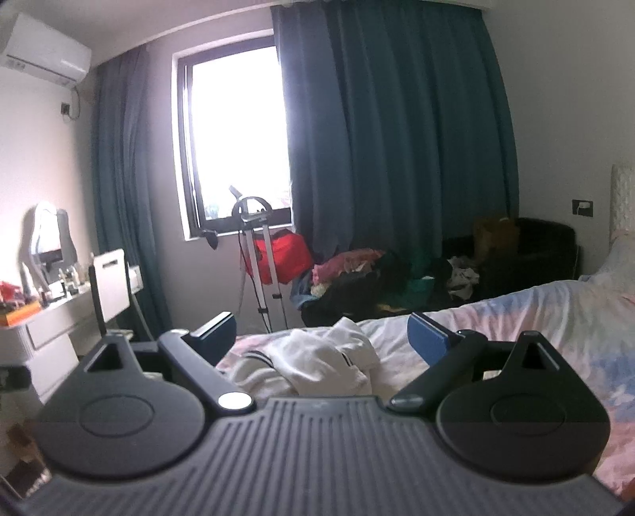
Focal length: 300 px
the spot at pixel (273, 258) depth from viewpoint (feet) = 5.0
greater camera distance (the spot at pixel (370, 170), the spot at pixel (138, 434)) = spot at pixel (370, 170)
measured depth of the spot at pixel (416, 231) (feet) = 5.7
depth reading for the spot at pixel (318, 138) (feet) = 5.5
